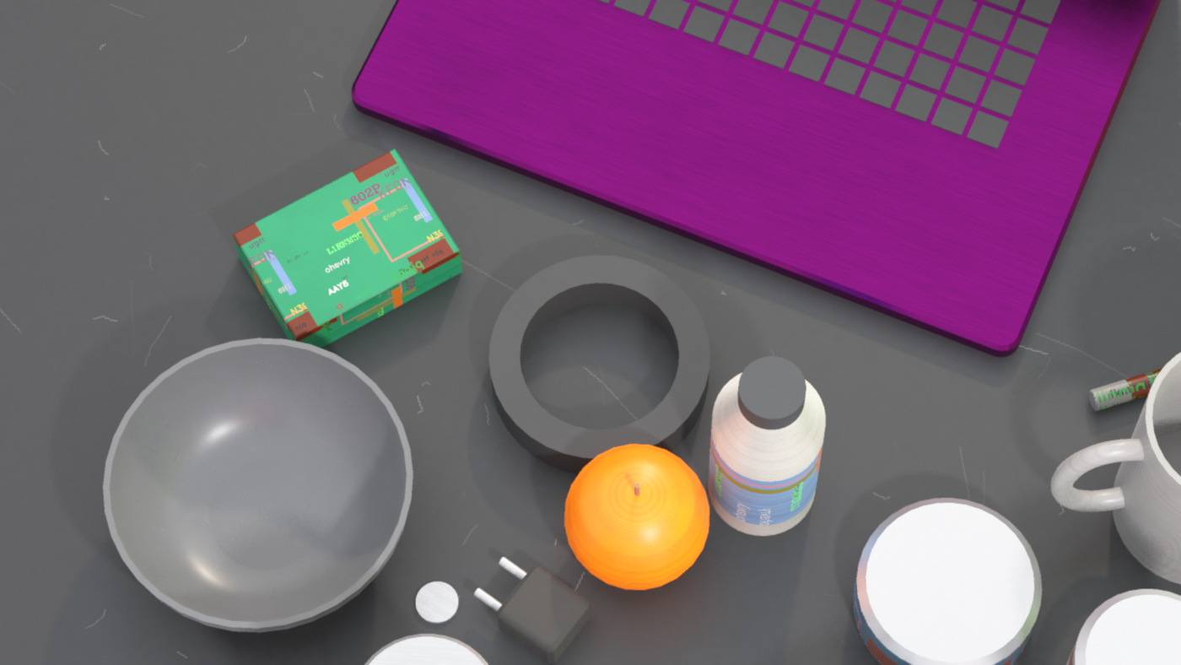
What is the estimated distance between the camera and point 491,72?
1591 millimetres

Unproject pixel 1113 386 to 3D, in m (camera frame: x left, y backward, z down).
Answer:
(-0.250, -1.522, 0.026)

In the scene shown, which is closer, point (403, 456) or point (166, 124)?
point (403, 456)

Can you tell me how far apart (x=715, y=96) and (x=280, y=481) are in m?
0.291

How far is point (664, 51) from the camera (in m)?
1.595

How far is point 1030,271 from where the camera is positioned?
5.068ft

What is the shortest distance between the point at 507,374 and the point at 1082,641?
315mm

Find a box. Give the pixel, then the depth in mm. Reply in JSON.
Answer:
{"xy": [348, 252], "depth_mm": 1536}

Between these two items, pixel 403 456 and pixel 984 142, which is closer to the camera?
pixel 403 456

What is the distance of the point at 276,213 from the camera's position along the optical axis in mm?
1545

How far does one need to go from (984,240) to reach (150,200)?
412 mm

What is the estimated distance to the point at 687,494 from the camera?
145.5 centimetres

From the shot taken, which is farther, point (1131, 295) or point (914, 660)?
point (1131, 295)

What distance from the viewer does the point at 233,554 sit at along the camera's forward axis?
1500 mm

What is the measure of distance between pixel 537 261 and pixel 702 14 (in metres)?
0.155

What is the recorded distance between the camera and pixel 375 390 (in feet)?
4.868

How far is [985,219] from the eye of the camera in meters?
1.556

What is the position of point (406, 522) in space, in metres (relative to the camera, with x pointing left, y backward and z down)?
(0.087, -1.509, 0.090)
